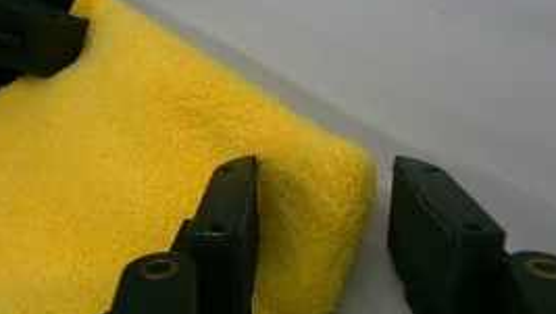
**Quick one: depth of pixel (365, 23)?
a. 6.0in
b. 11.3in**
a

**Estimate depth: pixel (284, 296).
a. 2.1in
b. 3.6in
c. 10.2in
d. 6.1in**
b

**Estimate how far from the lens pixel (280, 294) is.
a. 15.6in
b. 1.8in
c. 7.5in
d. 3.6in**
d

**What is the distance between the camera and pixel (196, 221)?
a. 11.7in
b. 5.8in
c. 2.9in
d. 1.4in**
c

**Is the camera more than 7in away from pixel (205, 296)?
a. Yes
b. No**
b

